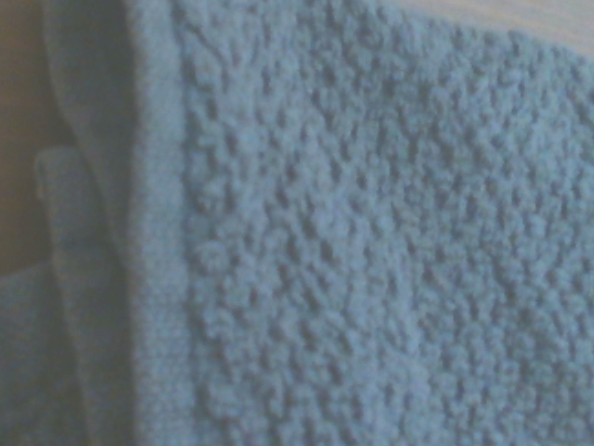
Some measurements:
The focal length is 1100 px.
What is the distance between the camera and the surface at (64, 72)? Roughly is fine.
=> It's about 14 cm away.
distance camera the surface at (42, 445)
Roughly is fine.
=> About 13 cm.
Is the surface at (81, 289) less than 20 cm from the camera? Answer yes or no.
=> yes
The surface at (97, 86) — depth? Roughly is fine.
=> The camera is 14 cm from the surface at (97, 86).
